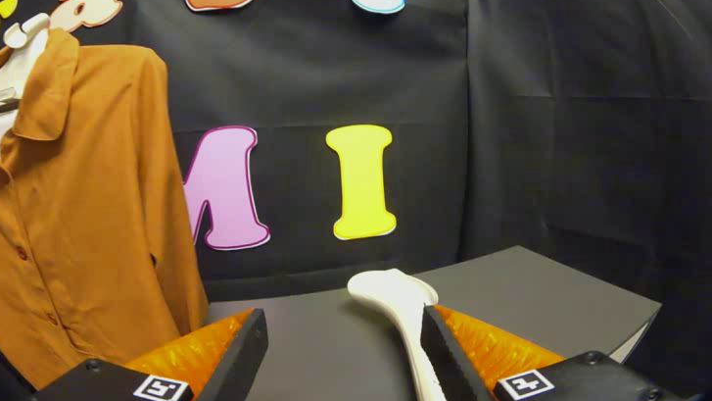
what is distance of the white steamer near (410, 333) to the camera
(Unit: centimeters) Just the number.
27.2
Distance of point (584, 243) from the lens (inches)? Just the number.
27.7
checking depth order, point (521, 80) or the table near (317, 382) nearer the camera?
table near (317, 382)
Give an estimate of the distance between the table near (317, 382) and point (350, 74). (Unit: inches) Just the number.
30.0
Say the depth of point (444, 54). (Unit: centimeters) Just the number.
84.9
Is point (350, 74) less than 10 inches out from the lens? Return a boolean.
false
